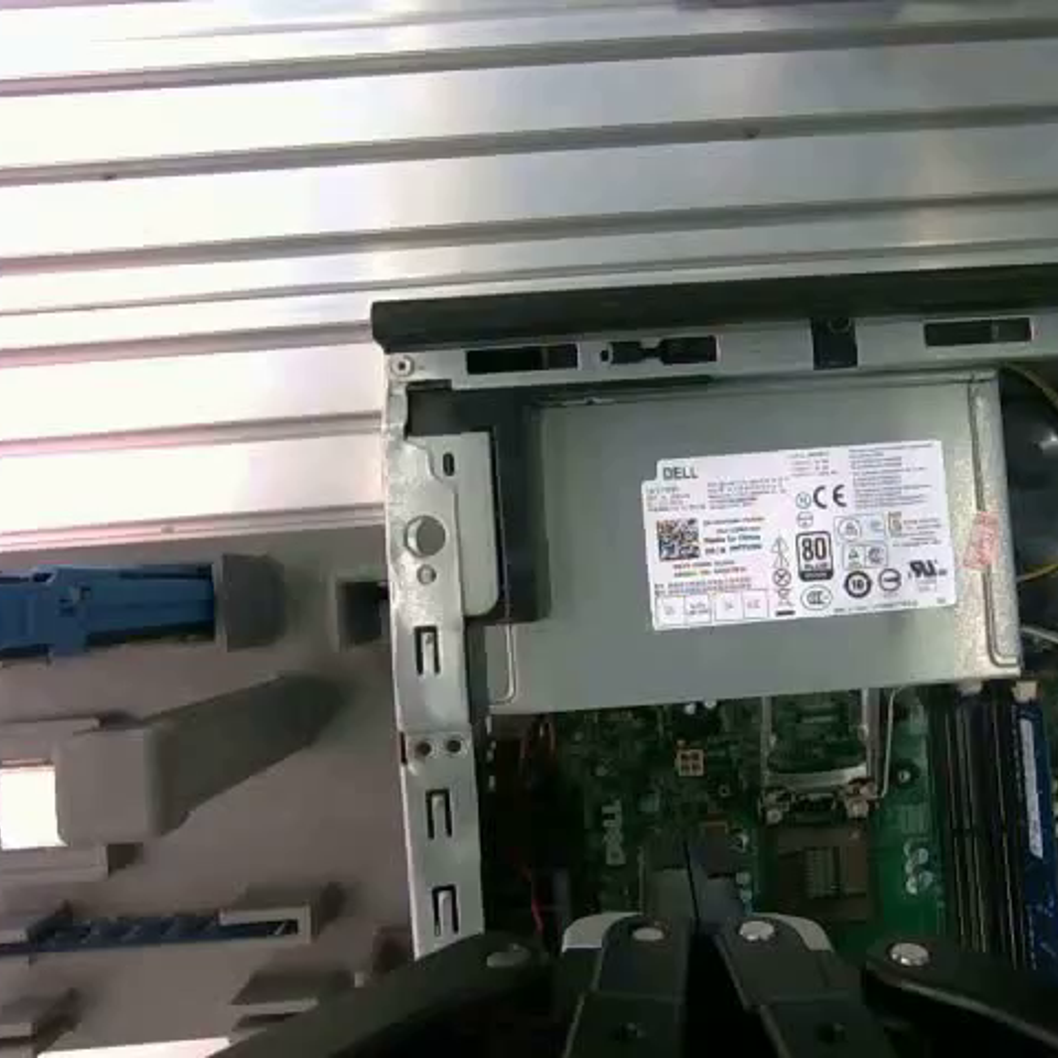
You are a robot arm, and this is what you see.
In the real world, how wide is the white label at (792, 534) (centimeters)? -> Roughly 4.2 centimeters.
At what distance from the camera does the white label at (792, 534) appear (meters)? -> Roughly 0.221 meters.
